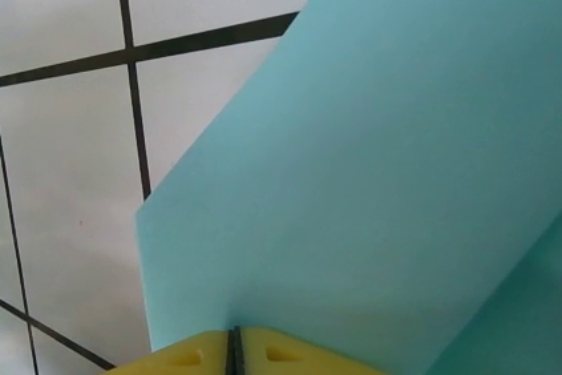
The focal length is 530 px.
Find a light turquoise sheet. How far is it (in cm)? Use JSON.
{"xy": [459, 73], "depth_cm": 7.2}
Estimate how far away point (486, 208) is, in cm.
7.4
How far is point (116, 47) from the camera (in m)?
0.142
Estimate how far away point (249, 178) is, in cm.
10.0
